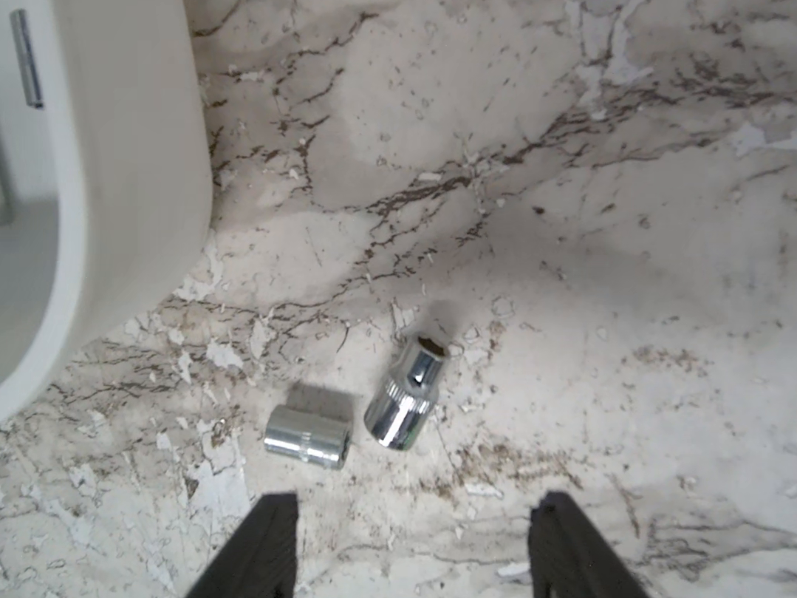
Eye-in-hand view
[request] How distant is the stubby socket near (309, 435) from the gripper fingertips? Round it. Don't use digits.
[reply] six centimetres
[request] How much does the wrist need to advance for the fingertips to be even with the stepped socket near (405, 392)? Round it. Don't use digits.
[reply] four centimetres
[request] Is the arm lined up on the stepped socket near (405, 392), give or take 2 centimetres? (yes/no)
[reply] yes
